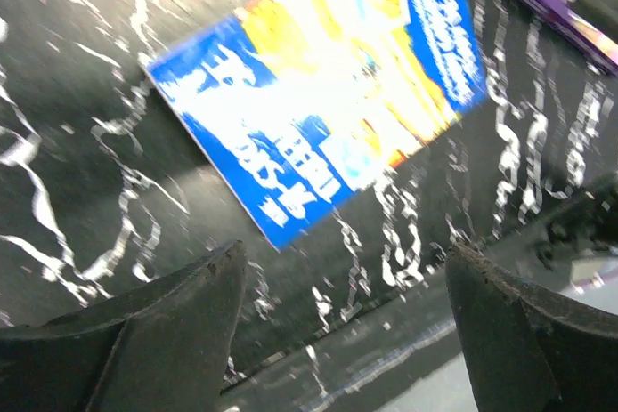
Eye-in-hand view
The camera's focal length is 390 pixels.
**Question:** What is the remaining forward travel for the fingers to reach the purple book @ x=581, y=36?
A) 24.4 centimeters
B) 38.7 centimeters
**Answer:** A) 24.4 centimeters

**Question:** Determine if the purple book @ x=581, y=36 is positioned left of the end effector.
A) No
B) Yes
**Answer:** A) No

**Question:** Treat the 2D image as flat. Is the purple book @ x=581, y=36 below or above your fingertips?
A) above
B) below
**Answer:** A) above

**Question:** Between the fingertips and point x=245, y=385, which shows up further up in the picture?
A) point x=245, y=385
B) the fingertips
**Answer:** B) the fingertips

